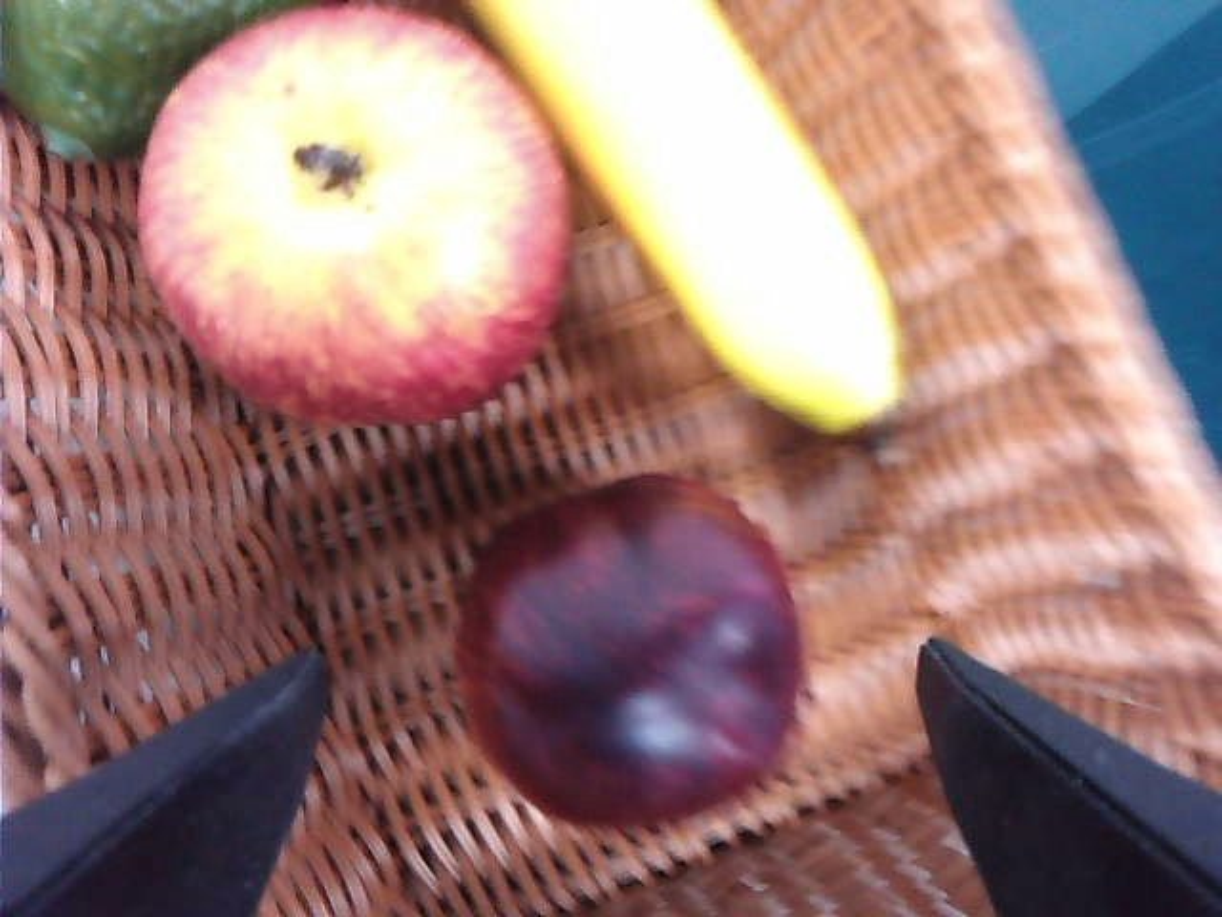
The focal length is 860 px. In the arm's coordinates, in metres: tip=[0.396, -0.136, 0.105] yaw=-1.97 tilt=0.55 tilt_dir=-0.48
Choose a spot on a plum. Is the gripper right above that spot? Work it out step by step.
Plum: at (631, 648)
Where the gripper would land: (631, 667)
Offset right in the image ≈ 0.000 m
Offset up in the image ≈ 0.003 m
Image right, in the arm's axes = (cos(yaw), sin(yaw)) = (cos(-1.97), sin(-1.97)) = (-0.389, -0.921)
Image up, in the arm's axes = (-sin(yaw), cos(yaw)) = (0.921, -0.389)
Move = offset right · image right + offset up · image up = 0.000 · (-0.389, -0.921) + 0.003 · (0.921, -0.389) = (0.003, -0.001) m
Target = tip + move = (0.396, -0.136) + (0.003, -0.001) = (0.399, -0.137) m
Length of the move = √(0.003² + (-0.001)²) = 0.003 m
Lined up (within 0.02 m)? 0.003 < 0.02, so yes
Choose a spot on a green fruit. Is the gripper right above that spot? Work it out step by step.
Green fruit: at (96, 58)
Where the gripper would land: (631, 667)
Offset right in the image ≈ -0.091 m
Offset up in the image ≈ 0.104 m
Image right, in the arm's axes = (cos(yaw), sin(yaw)) = (cos(-1.97), sin(-1.97)) = (-0.389, -0.921)
Image up, in the arm's axes = (-sin(yaw), cos(yaw)) = (0.921, -0.389)
Move = offset right · image right + offset up · image up = -0.091 · (-0.389, -0.921) + 0.104 · (0.921, -0.389) = (0.131, 0.043) m
Target = tip + move = (0.396, -0.136) + (0.131, 0.043) = (0.527, -0.093) m
Length of the move = √(0.131² + 0.043²) = 0.138 m
Lined up (within 0.02 m)? 0.138 ≥ 0.02, so no
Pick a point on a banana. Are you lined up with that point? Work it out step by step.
Banana: at (697, 191)
Where the gripper would land: (631, 667)
Offset right in the image ≈ 0.013 m
Offset up in the image ≈ 0.084 m
Image right, in the arm's axes = (cos(yaw), sin(yaw)) = (cos(-1.97), sin(-1.97)) = (-0.389, -0.921)
Image up, in the arm's axes = (-sin(yaw), cos(yaw)) = (0.921, -0.389)
Move = offset right · image right + offset up · image up = 0.013 · (-0.389, -0.921) + 0.084 · (0.921, -0.389) = (0.072, -0.045) m
Target = tip + move = (0.396, -0.136) + (0.072, -0.045) = (0.468, -0.181) m
Length of the move = √(0.072² + (-0.045)²) = 0.085 m
Lined up (within 0.02 m)? 0.085 ≥ 0.02, so no
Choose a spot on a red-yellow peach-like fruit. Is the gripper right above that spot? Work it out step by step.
Red-yellow peach-like fruit: at (354, 209)
Where the gripper would land: (631, 667)
Offset right in the image ≈ -0.040 m
Offset up in the image ≈ 0.067 m
Image right, in the arm's axes = (cos(yaw), sin(yaw)) = (cos(-1.97), sin(-1.97)) = (-0.389, -0.921)
Image up, in the arm's axes = (-sin(yaw), cos(yaw)) = (0.921, -0.389)
Move = offset right · image right + offset up · image up = -0.040 · (-0.389, -0.921) + 0.067 · (0.921, -0.389) = (0.077, 0.011) m
Target = tip + move = (0.396, -0.136) + (0.077, 0.011) = (0.473, -0.125) m
Length of the move = √(0.077² + 0.011²) = 0.078 m
Lined up (within 0.02 m)? 0.078 ≥ 0.02, so no
